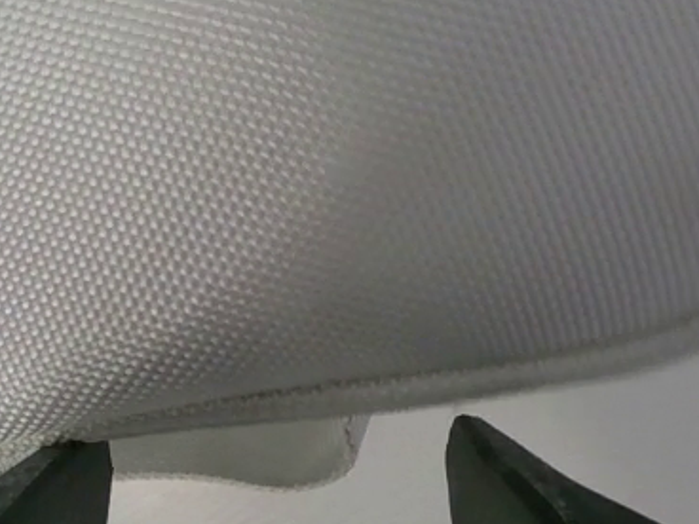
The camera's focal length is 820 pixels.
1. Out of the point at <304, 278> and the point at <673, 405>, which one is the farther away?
point at <673, 405>
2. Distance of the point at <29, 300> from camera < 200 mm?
Yes.
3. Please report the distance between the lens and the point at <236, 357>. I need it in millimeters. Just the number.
129
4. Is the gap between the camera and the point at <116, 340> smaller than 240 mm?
Yes.
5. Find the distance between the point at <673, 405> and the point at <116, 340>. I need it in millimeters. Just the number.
152
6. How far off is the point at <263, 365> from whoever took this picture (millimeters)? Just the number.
130
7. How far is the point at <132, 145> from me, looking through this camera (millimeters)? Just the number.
126
